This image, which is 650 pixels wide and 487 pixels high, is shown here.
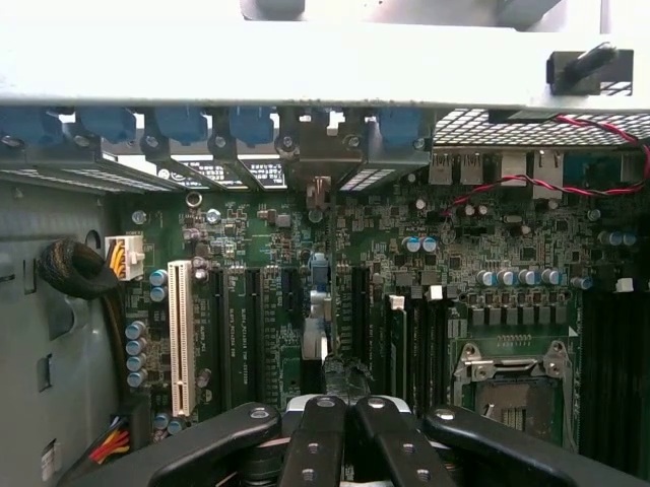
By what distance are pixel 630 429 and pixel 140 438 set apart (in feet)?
0.968

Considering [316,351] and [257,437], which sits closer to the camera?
[257,437]

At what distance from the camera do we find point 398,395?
23.0 cm

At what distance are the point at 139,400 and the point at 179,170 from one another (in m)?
0.145

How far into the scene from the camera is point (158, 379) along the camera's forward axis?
9.09 inches

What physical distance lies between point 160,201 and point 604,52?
0.210m

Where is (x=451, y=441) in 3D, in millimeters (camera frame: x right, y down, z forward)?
(30, 45, 93)

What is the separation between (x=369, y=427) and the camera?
9.4 centimetres

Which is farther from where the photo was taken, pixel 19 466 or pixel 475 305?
pixel 475 305

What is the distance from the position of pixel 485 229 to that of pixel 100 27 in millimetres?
206

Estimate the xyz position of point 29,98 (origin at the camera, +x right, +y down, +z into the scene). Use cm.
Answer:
(-5.9, -3.0, 7.9)

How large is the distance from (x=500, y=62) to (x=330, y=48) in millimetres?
36

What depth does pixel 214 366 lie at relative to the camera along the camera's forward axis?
0.232m

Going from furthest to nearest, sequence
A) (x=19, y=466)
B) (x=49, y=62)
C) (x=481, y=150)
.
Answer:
1. (x=481, y=150)
2. (x=19, y=466)
3. (x=49, y=62)

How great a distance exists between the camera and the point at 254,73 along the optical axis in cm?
8.0

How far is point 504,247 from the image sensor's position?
24.0cm

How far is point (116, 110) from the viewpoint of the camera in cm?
10.7

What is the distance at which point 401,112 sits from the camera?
4.31 inches

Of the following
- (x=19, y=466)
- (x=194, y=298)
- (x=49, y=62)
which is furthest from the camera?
(x=194, y=298)

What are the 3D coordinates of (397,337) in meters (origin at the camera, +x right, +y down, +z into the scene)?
(0.040, 0.049, 0.218)

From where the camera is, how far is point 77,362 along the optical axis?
0.637 ft

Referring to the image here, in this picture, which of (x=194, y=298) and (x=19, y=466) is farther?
(x=194, y=298)

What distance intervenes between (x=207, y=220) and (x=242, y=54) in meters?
0.159
